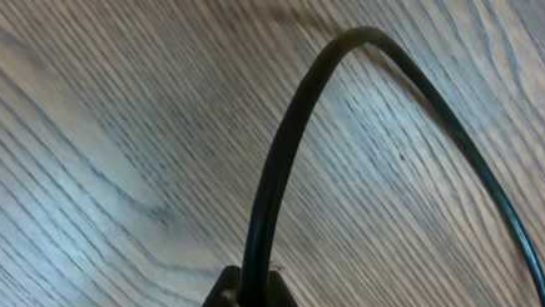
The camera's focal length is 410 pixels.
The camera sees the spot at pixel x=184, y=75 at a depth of 165 millimetres.
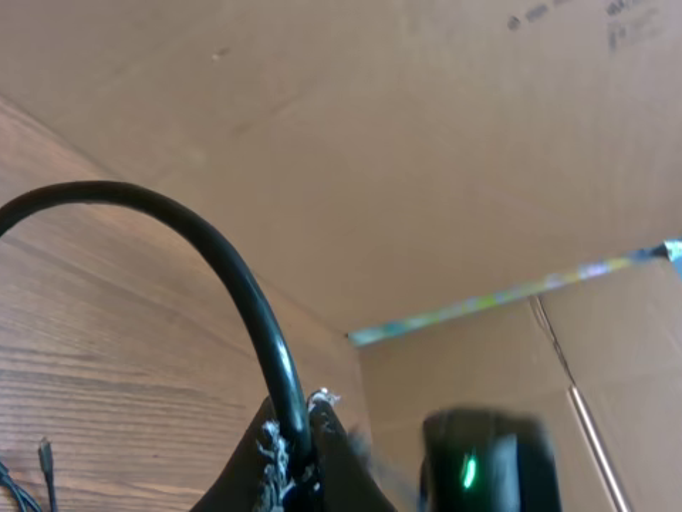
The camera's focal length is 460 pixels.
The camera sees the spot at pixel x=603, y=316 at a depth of 994 millimetres.
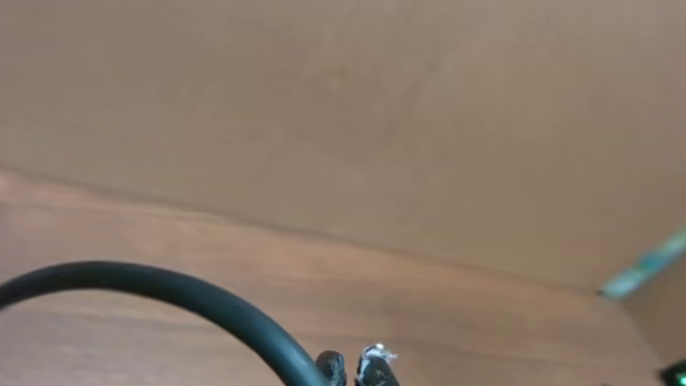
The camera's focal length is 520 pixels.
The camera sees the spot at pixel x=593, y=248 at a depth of 941 millimetres.
